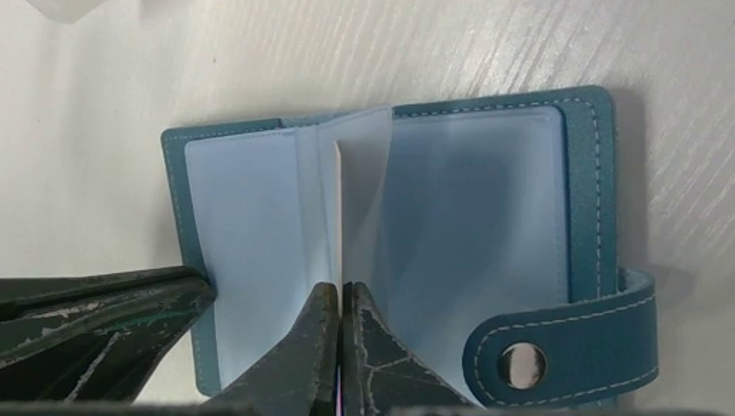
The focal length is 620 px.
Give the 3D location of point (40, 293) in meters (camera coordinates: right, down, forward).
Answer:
(-0.102, 0.027, 0.188)

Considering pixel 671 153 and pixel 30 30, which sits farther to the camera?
pixel 30 30

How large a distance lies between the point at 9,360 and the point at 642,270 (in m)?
0.17

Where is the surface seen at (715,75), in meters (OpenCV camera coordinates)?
(0.075, -0.029, 0.136)

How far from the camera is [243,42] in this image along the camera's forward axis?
0.678ft

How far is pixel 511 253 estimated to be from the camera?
5.89 inches

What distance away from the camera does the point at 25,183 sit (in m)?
0.29

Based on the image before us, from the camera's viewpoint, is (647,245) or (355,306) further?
(647,245)

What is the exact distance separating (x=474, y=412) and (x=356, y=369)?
0.190ft

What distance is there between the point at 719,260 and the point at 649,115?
3.6 centimetres

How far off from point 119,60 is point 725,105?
209 millimetres

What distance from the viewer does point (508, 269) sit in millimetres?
151

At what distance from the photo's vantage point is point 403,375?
0.287 ft

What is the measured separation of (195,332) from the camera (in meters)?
0.23

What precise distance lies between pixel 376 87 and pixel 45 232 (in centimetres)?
19.8

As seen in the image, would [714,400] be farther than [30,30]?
No

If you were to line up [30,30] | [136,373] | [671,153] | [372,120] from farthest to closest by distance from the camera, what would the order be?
[30,30] > [136,373] > [372,120] > [671,153]

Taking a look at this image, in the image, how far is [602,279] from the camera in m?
0.14

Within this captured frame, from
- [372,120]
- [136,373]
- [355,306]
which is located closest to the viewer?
[355,306]

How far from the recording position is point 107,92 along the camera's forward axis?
0.820ft

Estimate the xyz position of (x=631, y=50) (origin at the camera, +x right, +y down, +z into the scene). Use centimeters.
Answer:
(6.0, -3.6, 14.4)

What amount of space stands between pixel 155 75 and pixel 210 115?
32 mm

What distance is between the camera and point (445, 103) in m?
0.16
